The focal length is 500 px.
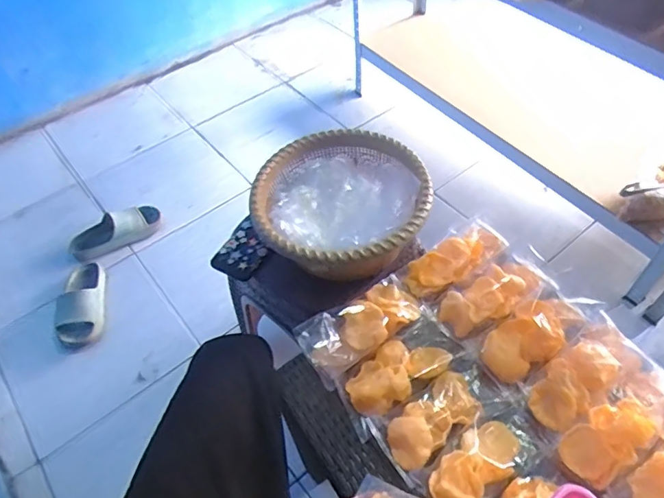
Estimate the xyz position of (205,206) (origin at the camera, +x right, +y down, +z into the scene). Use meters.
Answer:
(-0.395, -0.135, 1.600)

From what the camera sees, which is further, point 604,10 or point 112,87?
point 112,87

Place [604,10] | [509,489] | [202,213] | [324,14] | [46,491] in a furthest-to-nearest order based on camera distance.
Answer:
1. [324,14]
2. [202,213]
3. [46,491]
4. [604,10]
5. [509,489]

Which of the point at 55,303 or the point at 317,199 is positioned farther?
the point at 55,303

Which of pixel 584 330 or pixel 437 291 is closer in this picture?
pixel 584 330

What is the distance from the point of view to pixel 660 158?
1.120 metres

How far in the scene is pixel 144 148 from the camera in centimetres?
178.7

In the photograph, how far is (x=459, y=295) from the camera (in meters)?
0.725

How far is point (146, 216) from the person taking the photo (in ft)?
5.139

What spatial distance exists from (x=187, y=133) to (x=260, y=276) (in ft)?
3.734

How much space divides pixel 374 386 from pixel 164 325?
84.2cm

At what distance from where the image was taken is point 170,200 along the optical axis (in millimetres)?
1587

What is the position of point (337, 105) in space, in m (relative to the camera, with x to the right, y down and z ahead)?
(0.025, -0.557, 1.931)

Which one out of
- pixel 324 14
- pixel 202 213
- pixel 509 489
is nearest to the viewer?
pixel 509 489

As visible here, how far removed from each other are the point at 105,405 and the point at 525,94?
1.826 m

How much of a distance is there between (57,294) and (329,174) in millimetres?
986

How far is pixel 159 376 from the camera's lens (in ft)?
4.194

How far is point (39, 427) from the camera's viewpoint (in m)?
1.239

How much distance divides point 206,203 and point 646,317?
1.302 metres

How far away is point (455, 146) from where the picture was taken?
193.8 centimetres

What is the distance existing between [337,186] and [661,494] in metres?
0.613

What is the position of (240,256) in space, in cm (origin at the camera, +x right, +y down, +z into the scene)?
(-15.1, 1.3, 84.5)

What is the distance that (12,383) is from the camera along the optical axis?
1.327 metres
